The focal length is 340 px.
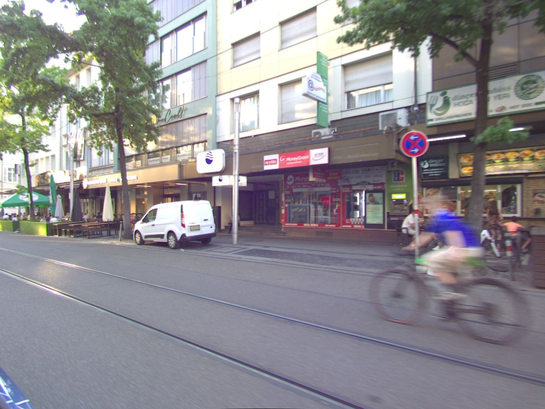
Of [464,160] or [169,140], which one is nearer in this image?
[464,160]

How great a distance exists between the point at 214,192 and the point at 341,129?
27.1ft

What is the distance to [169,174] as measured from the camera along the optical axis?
702 inches

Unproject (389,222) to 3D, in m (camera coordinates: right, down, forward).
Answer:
(4.53, 0.67, 13.25)

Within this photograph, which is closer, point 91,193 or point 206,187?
point 206,187

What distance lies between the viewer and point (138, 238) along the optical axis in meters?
14.9

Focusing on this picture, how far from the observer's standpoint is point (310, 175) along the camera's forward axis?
610 inches

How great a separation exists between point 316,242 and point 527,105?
26.1 feet

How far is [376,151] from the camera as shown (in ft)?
36.3

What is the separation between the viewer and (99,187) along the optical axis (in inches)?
911

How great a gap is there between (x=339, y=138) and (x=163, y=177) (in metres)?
10.3

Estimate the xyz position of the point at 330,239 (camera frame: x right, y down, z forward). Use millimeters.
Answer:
(2471, 1451, 14449)

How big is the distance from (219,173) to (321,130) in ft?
16.3

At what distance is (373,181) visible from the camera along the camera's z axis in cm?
1370

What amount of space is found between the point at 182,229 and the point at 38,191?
89.2ft

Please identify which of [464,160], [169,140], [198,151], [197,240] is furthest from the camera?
[169,140]

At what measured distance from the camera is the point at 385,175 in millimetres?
13427

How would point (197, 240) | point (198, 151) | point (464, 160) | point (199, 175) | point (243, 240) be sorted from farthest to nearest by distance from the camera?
1. point (198, 151)
2. point (199, 175)
3. point (243, 240)
4. point (197, 240)
5. point (464, 160)

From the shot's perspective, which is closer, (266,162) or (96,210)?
(266,162)

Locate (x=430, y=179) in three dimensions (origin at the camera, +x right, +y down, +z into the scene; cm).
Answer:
(567, -88, 1231)

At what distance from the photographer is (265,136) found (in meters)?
17.3

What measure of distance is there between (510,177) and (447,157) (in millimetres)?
1864

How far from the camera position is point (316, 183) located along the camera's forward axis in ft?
50.2
